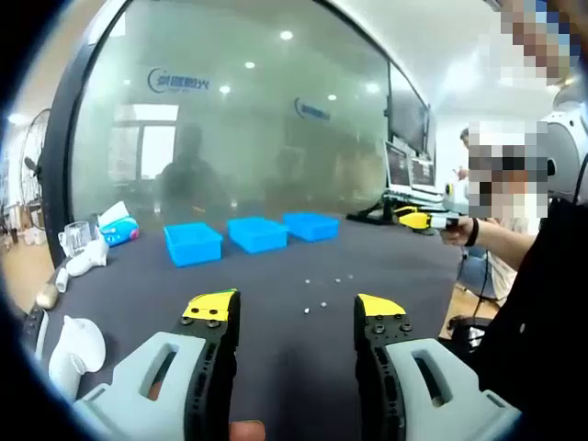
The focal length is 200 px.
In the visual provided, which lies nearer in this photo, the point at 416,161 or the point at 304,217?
the point at 304,217

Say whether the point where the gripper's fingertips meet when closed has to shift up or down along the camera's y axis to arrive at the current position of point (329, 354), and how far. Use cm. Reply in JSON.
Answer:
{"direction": "down", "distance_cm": 10.4}

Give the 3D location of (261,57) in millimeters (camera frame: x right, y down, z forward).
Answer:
(-167, -675, 634)

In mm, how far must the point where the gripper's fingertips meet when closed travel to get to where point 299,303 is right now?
169

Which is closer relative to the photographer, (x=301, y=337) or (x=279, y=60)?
(x=301, y=337)

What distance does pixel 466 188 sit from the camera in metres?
0.29

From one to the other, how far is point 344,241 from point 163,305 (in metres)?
0.51

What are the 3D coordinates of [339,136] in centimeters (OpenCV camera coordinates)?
(22.1, -42.9, 101.6)

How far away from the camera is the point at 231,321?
80 millimetres

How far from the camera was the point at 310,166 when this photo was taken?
3.008 ft

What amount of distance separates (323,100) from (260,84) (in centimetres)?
37.7

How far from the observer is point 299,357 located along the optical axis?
16.5 centimetres

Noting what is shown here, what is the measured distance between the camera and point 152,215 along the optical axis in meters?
0.51

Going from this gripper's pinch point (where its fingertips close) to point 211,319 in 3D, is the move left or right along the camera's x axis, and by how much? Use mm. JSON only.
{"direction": "left", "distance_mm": 36}

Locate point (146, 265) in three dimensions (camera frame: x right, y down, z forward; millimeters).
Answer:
(-330, 112, 312)

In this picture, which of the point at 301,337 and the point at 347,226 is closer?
the point at 301,337

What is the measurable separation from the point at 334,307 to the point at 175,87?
2.536 feet

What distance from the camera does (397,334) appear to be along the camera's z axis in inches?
2.44

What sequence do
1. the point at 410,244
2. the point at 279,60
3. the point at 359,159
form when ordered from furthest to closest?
1. the point at 359,159
2. the point at 279,60
3. the point at 410,244

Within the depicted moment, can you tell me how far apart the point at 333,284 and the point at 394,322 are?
0.27 meters

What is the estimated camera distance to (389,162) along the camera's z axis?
85.7 centimetres

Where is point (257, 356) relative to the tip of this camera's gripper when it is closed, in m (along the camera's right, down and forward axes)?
(-0.042, 0.101, 0.037)

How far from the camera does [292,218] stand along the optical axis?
2.274ft

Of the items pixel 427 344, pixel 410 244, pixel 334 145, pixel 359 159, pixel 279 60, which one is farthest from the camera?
pixel 359 159

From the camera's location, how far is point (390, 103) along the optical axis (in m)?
0.68

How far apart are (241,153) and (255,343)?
650 mm

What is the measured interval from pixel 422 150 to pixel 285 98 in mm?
922
